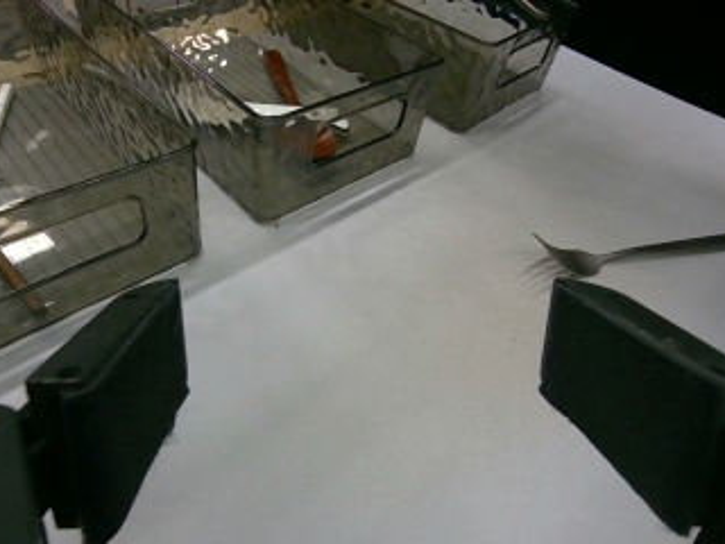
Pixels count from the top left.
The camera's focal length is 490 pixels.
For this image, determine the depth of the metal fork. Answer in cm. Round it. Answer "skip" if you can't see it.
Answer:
35
